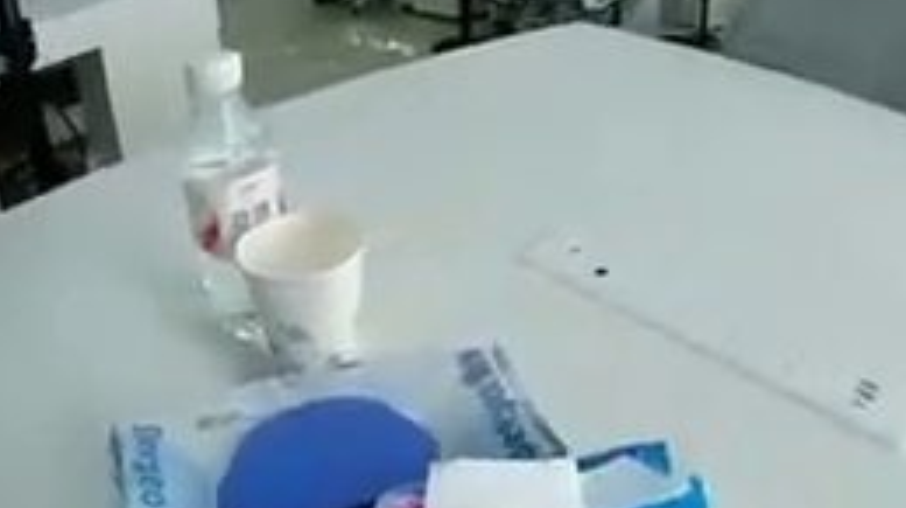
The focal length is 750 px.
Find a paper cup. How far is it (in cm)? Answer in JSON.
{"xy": [281, 254], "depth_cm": 41.6}
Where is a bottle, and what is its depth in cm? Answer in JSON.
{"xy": [236, 187], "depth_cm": 40.2}
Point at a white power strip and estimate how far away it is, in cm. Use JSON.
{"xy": [879, 404], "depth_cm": 40.7}
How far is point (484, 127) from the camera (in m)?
0.760
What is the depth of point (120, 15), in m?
1.894
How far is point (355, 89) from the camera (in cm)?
87.7
